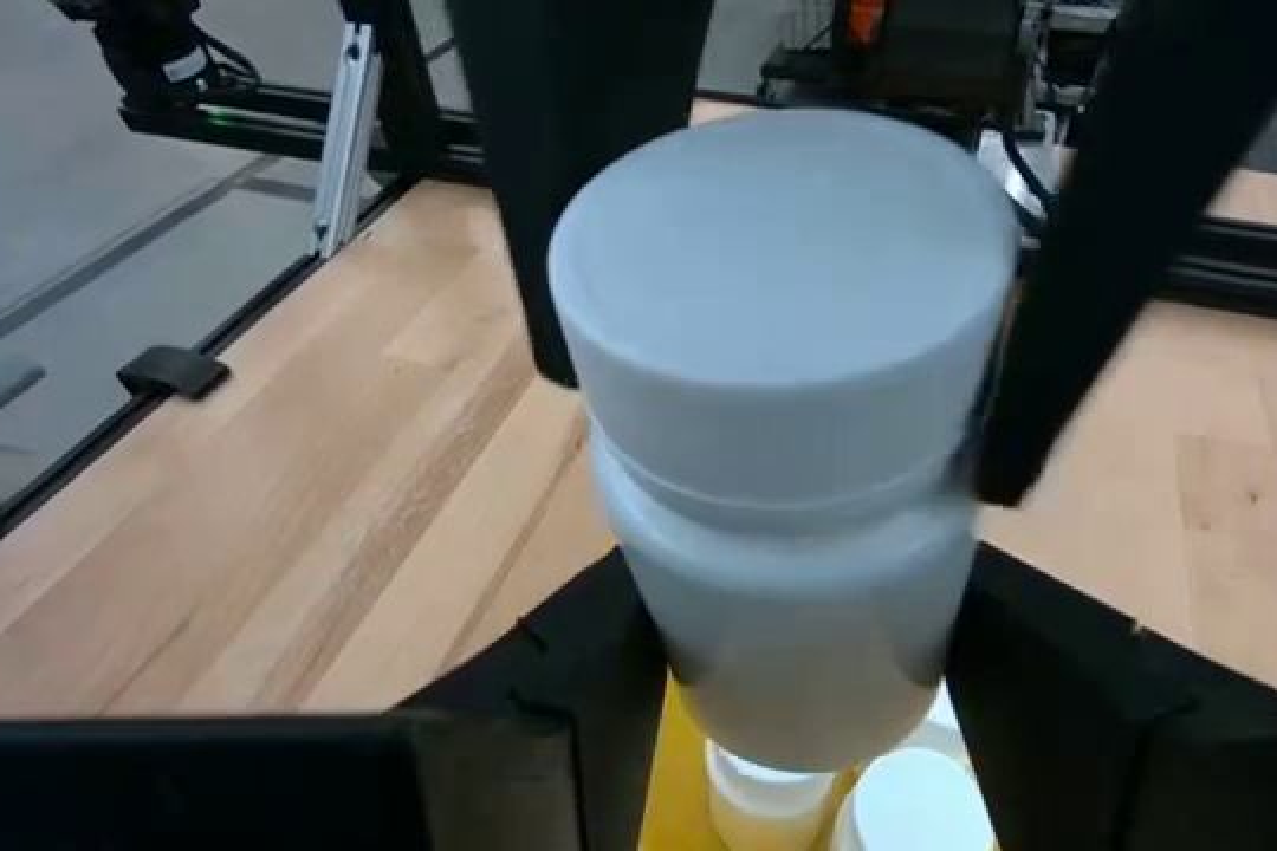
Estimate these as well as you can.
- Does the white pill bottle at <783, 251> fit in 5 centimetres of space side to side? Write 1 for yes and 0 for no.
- 1
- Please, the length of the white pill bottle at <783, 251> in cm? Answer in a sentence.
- The true length of the white pill bottle at <783, 251>, not its pixel size, is 7.4 centimetres.
